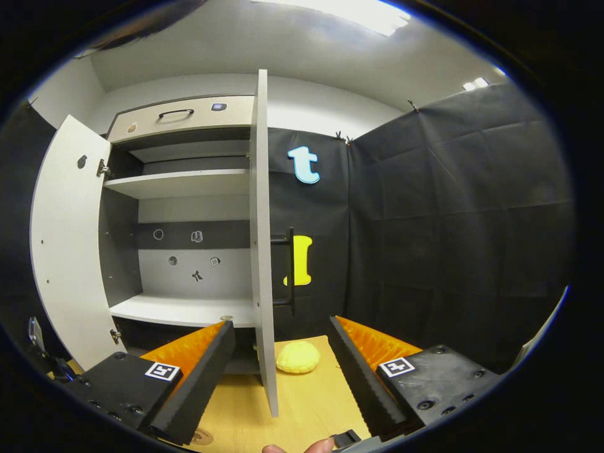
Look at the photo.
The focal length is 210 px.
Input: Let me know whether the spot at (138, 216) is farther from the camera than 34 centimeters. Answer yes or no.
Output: Yes.
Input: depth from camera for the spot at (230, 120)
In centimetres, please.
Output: Approx. 48.7 centimeters.
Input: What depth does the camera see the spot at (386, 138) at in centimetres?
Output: Approx. 102.5 centimeters.
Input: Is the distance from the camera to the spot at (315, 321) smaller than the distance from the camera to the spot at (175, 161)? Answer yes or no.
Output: No.
